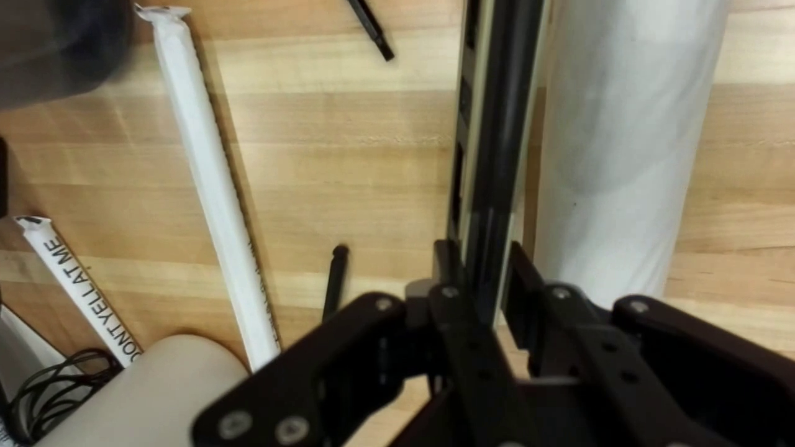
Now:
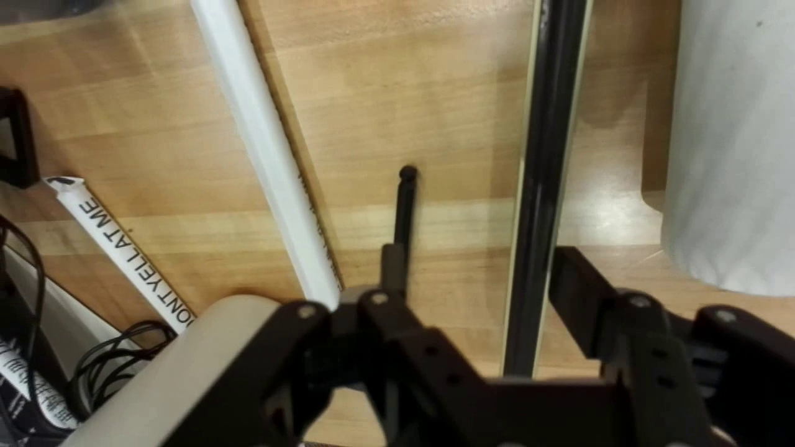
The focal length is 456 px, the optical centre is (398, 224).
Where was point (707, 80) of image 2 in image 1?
[546, 231]
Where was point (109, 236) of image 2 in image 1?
[68, 272]
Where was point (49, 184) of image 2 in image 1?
[18, 221]
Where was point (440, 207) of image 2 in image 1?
[365, 280]
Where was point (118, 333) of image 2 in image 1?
[63, 357]
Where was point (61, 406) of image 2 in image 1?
[1, 426]
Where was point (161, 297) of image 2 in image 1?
[110, 330]
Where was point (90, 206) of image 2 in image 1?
[54, 244]
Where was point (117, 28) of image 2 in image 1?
[103, 105]
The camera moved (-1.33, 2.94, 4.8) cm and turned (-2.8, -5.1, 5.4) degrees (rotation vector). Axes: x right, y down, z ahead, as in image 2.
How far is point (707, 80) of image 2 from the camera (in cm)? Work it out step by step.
Match in image 1: (546, 231)
Lens distortion: small
Without the rotation = (546, 231) rotated by (2.8, 5.1, -5.4) degrees = (591, 192)
Parallax in x = 591 - 707 = -116 px
Pixels from centre = 591 - 398 = 193 px
Depth = (focal length * move right - pixels from centre * move ahead) / parallax = (456 * (-1.33) - 193 * 4.8) / (-116) = (-606.48 - 926.4) / (-116) = -1532.88 / (-116) = 13.2 cm
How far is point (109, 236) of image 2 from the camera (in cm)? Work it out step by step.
Match in image 1: (68, 272)
Lens distortion: small
Without the rotation = (68, 272) rotated by (2.8, 5.1, -5.4) degrees = (132, 275)
Parallax in y = 275 - 236 = 39 px
Pixels from centre = 275 - 224 = 51 px
Depth = (focal length * move down - pixels from centre * move ahead) / parallax = (456 * 2.94 - 51 * 4.8) / 39 = (1340.64 - 244.8) / 39 = 1095.84 / 39 = 28.1 cm
